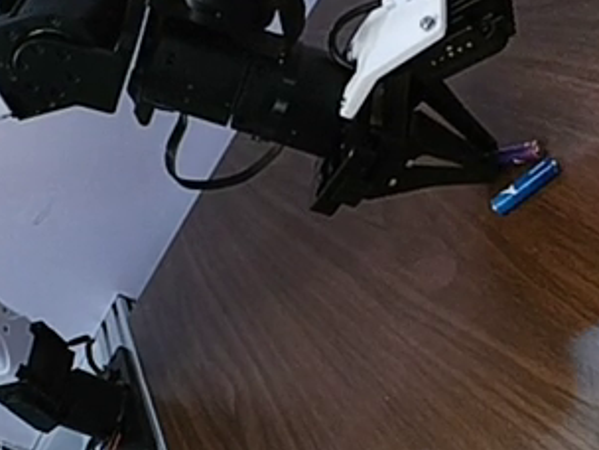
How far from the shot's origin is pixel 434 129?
34.7cm

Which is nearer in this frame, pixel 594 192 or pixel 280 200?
pixel 594 192

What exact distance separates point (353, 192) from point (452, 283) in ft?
0.262

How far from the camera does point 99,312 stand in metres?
0.838

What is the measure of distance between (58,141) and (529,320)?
598 millimetres

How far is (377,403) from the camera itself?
0.382m

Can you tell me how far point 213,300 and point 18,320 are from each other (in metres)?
0.182

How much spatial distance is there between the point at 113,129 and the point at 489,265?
0.533 metres

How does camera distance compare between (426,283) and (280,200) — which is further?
(280,200)

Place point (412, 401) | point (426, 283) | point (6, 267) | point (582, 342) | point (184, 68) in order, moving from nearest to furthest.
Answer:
point (582, 342)
point (184, 68)
point (412, 401)
point (426, 283)
point (6, 267)

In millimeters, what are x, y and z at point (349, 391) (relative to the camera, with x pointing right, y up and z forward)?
(31, -103, 406)

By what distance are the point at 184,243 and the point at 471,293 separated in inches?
17.23

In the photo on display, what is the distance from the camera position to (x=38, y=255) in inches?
30.84

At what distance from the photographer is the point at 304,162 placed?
59.1 cm

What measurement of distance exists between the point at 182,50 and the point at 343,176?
0.337 feet

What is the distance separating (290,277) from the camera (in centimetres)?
52.5

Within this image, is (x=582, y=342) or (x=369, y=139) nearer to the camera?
(x=582, y=342)

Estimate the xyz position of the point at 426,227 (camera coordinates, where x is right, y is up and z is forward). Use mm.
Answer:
(80, -2, 416)

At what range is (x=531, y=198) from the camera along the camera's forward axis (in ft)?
1.163

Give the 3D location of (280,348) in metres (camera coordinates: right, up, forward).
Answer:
(-0.014, -0.091, 0.491)

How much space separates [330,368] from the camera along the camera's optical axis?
1.416 feet

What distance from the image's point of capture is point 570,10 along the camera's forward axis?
0.386m

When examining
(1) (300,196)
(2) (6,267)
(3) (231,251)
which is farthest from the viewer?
(2) (6,267)
